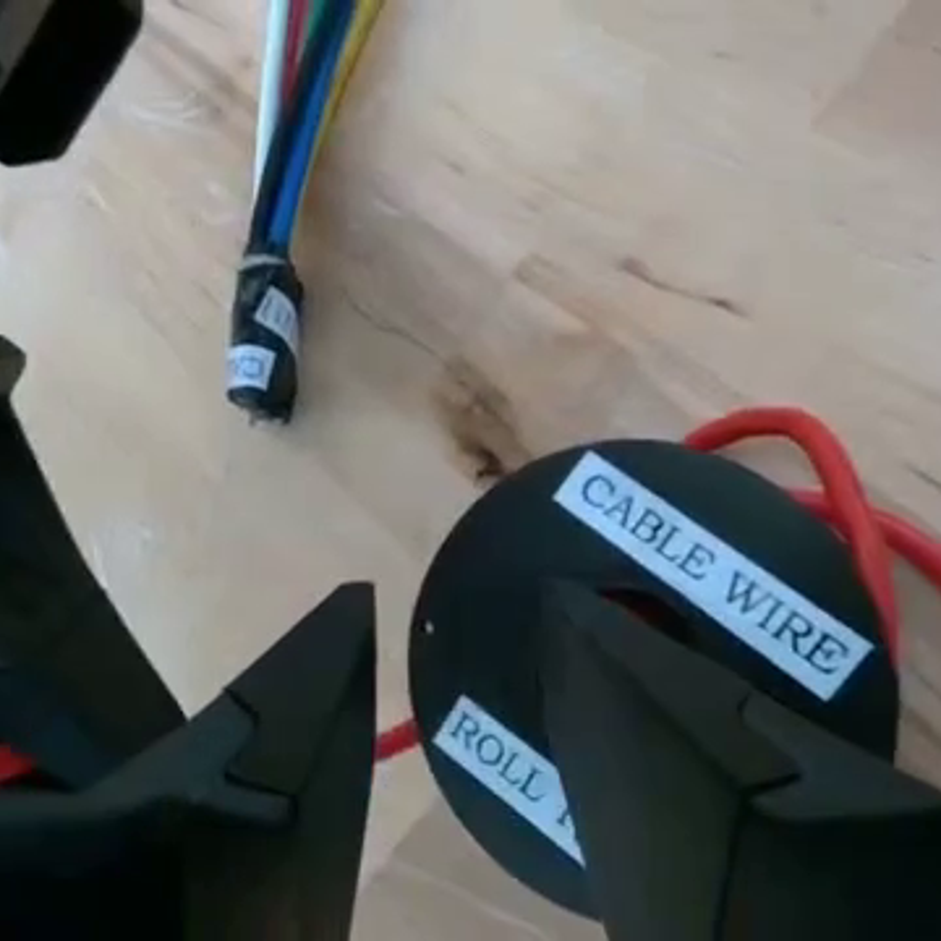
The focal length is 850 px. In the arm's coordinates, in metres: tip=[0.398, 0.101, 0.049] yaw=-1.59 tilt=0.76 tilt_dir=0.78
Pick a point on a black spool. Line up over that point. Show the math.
Black spool: at (524, 544)
Going straight down, the gripper lands at: (533, 606)
Offset right in the picture: about -0.001 m
Offset up in the picture: about 0.009 m
Picture right, in the arm's axes = (cos(yaw), sin(yaw)) = (cos(-1.59), sin(-1.59)) = (-0.019, -1.000)
Picture up, in the arm's axes = (-sin(yaw), cos(yaw)) = (1.000, -0.019)
Move = offset right * picture right + offset up * picture up = -0.001 * (-0.019, -1.000) + 0.009 * (1.000, -0.019) = (0.009, 0.001) m
Target = tip + move = (0.398, 0.101) + (0.009, 0.001) = (0.407, 0.102) m
Length of the move = sqrt(0.009^2 + 0.001^2) = 0.009 m
Lined up before moving (within 0.02 m)? 0.009 < 0.02, so yes
